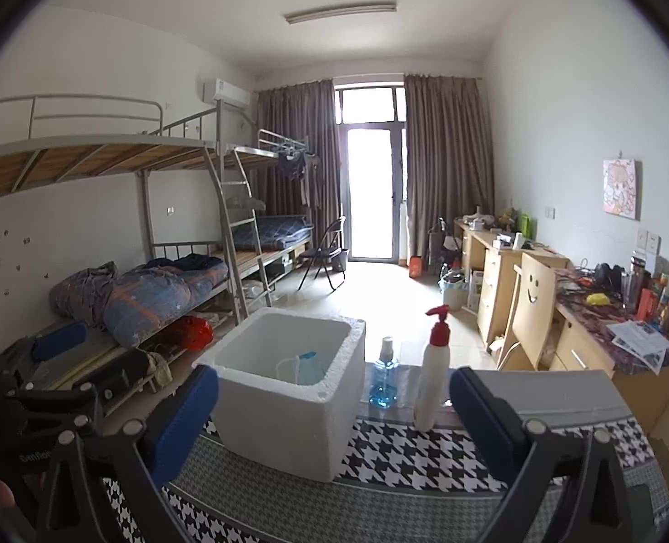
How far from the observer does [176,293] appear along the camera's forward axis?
1.283 meters

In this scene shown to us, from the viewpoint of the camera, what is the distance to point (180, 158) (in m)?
1.861

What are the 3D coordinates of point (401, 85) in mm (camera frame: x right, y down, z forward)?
(900, -2542, 3102)

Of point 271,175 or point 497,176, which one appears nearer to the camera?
point 497,176

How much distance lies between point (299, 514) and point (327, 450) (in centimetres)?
9.8

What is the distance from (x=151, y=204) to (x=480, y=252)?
3.076 meters

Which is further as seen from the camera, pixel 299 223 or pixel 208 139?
pixel 299 223

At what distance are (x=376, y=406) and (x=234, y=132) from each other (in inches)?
151.88

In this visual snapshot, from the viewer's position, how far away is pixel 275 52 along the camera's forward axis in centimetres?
277.8

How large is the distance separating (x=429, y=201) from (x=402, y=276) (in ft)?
3.416

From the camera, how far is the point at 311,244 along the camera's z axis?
3768mm

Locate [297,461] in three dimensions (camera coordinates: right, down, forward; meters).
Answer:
(-0.044, 0.221, 0.268)

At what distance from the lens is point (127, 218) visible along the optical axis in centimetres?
190.1

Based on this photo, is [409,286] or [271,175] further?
[271,175]

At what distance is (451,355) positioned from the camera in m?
1.731

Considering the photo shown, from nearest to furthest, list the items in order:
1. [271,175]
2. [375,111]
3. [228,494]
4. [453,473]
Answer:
[228,494]
[453,473]
[375,111]
[271,175]

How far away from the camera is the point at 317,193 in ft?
11.815

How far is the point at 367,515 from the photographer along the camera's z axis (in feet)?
0.734

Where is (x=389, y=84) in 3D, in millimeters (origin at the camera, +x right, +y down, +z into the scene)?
(738, -2563, 3136)

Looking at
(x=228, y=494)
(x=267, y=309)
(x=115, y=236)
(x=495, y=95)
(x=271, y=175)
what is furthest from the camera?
(x=271, y=175)

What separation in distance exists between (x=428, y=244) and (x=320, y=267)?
141.5 cm

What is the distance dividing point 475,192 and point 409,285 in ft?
5.092

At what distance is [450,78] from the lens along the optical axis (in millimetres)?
2813
